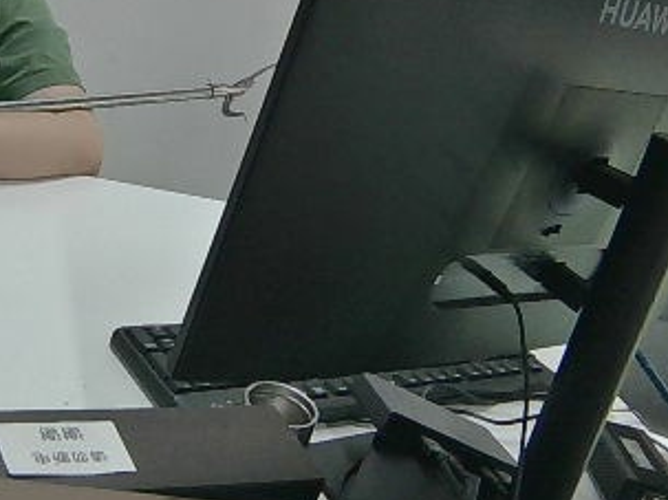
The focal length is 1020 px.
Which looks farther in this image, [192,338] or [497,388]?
[497,388]

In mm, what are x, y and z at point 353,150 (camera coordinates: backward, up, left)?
(-571, 55, -11)

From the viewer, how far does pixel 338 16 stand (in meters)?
0.51

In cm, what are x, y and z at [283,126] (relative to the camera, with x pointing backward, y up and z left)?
(-53.4, 6.5, 2.6)

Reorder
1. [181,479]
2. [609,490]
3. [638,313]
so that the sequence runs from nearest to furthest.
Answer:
[181,479]
[638,313]
[609,490]

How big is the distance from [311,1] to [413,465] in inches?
15.68

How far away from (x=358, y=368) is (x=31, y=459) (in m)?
0.22

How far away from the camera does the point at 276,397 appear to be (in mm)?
793

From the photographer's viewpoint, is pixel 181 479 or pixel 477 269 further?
pixel 477 269

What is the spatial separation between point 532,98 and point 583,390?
0.652ft

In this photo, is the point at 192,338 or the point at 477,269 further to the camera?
the point at 477,269

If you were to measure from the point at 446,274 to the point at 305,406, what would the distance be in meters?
0.17

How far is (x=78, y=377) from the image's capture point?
0.81 meters

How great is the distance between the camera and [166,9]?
7.652ft

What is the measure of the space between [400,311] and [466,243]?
62 mm

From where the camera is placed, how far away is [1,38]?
4.025ft

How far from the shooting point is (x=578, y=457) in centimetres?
71.5

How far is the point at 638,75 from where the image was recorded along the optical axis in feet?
2.27

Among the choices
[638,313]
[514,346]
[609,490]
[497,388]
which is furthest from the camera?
[497,388]

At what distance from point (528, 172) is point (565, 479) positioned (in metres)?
0.21

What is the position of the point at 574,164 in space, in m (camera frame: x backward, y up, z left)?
(-0.697, 0.058, -0.158)

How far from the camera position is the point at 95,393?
801 millimetres

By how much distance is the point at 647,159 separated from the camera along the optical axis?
659 mm
